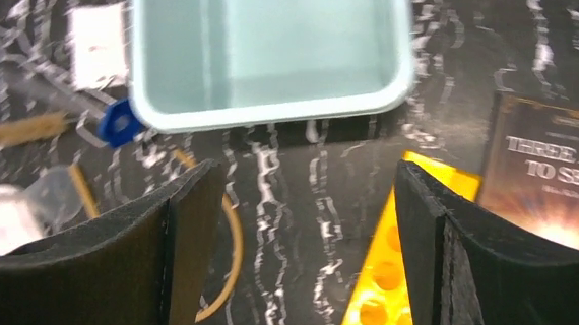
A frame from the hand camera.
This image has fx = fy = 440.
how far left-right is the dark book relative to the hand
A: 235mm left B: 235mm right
B

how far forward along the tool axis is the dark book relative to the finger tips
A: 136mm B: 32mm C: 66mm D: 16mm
A

